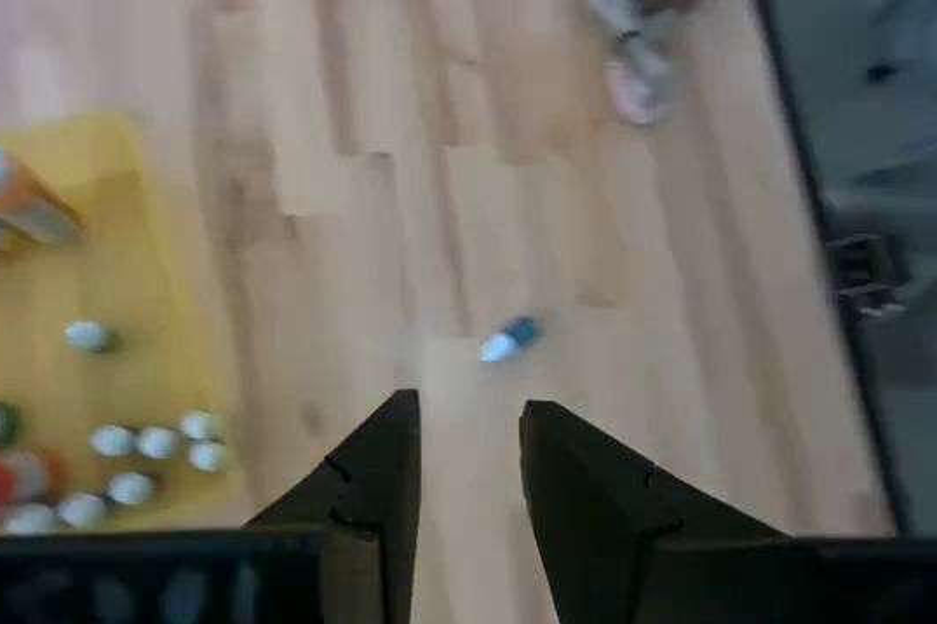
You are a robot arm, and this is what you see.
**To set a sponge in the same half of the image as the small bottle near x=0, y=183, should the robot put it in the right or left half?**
Left.

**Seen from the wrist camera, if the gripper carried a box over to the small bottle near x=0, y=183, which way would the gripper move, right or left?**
Left.

